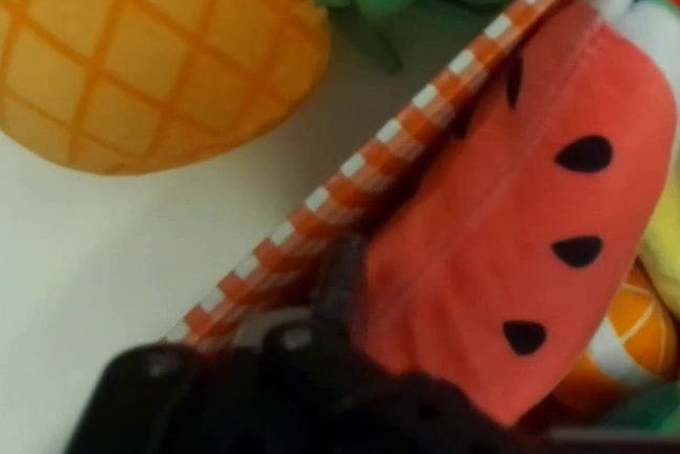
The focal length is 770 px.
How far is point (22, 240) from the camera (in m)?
0.261
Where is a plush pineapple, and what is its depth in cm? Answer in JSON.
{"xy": [133, 18], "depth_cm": 17.6}
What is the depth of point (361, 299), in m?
0.144
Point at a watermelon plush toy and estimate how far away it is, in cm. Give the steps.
Position in the image: (499, 256)
Edge pixels: (456, 133), (632, 259)
Apparent size = √((632 − 456)² + (259 − 133)²) = 216 px
True size ≈ 4.6 cm
Distance = focal length × true size ÷ apparent size = 770 × 4.6 ÷ 216 = 16.4 cm
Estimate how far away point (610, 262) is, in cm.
15.7
